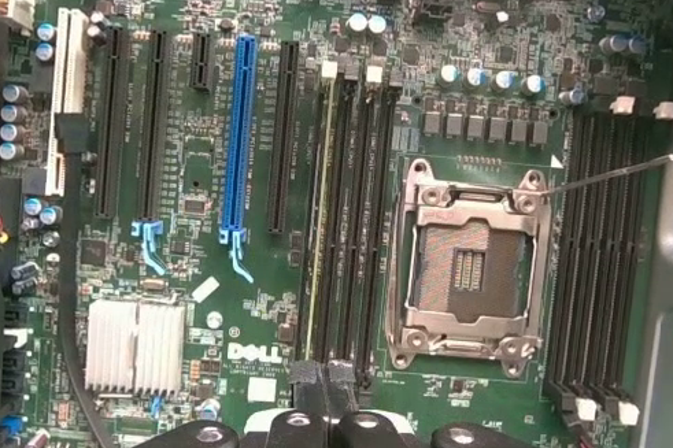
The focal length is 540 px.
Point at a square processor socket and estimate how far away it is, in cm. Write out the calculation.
Pixel: (469, 241)
Endpoints: (460, 356), (474, 184)
Apparent size = √((474 − 460)² + (356 − 184)²) = 173 px
Physical size ≈ 8.4 cm
Distance = focal length × physical size / apparent size = 540 × 8.4 / 173 = 26.2 cm
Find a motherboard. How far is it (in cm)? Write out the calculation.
Pixel: (344, 104)
Endpoints: (23, 217), (651, 237)
Apparent size = √((651 − 23)² + (237 − 217)²) = 628 px
Physical size ≈ 30.7 cm
Distance = focal length × physical size / apparent size = 540 × 30.7 / 628 = 26.4 cm
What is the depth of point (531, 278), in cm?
26.0
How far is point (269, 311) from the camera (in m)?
0.265
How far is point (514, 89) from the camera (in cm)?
26.0
